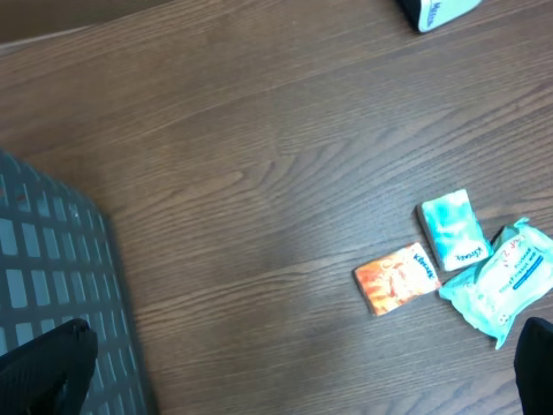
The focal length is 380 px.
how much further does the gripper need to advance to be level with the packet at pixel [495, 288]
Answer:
22.5 cm
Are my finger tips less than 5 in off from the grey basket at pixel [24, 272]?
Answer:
no
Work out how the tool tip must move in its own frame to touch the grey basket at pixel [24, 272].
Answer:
18.5 cm to the left, 8.0 cm down and 13.8 cm forward
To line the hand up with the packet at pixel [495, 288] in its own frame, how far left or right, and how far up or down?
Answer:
20.0 cm to the right and 16.1 cm down
